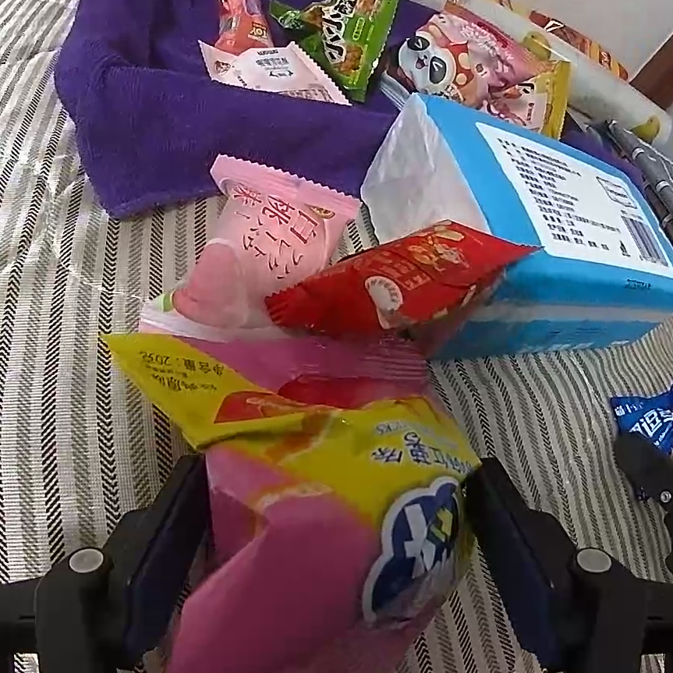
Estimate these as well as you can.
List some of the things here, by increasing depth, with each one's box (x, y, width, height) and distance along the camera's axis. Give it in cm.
- red snack packet: [265, 221, 272, 115]; 11.7 cm
- pink snack packet: [172, 154, 188, 175]; 14.7 cm
- pink snack packet: [200, 41, 150, 64]; 19.7 cm
- panda snack packet: [384, 3, 166, 106]; 22.8 cm

